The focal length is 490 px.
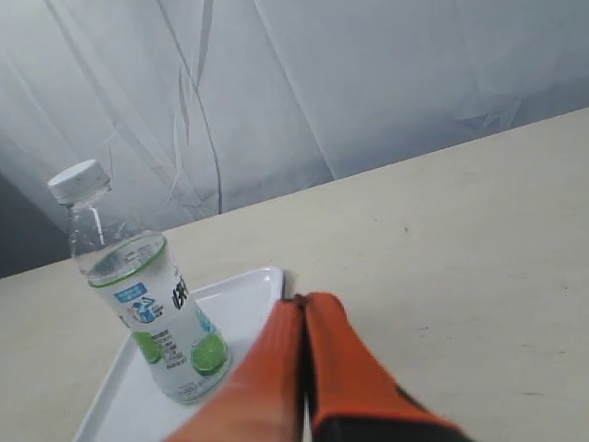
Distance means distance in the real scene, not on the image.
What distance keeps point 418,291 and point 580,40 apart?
42.9cm

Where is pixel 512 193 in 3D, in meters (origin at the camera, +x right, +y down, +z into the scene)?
(0.234, -0.030, 0.528)

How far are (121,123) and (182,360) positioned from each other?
0.525m

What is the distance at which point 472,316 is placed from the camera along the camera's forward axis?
15.99 inches

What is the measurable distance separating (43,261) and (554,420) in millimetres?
1018

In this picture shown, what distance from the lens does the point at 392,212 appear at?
59.4 cm

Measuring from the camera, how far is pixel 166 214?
0.924 m

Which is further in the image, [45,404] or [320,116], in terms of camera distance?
[320,116]

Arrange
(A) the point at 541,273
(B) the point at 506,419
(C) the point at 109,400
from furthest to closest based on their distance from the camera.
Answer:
(C) the point at 109,400
(A) the point at 541,273
(B) the point at 506,419

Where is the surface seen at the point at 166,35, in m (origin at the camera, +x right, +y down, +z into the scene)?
(-0.189, -0.274, 0.724)

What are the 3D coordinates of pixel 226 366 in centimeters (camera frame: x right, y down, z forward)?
(-6.2, 13.3, 46.0)

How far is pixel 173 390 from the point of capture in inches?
17.48

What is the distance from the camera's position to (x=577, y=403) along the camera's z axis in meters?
0.313

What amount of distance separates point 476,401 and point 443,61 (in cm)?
48.6

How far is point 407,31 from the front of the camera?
0.660m

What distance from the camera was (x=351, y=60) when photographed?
69.6cm

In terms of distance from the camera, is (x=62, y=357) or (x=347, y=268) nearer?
(x=347, y=268)

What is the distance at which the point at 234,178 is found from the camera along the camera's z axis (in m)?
0.852

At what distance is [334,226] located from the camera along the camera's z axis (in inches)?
24.55

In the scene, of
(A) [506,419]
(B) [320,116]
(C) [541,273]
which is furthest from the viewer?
(B) [320,116]

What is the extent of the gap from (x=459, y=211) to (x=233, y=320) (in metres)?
0.273

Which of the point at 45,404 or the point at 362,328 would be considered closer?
the point at 362,328

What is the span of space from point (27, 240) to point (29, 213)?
0.076 m
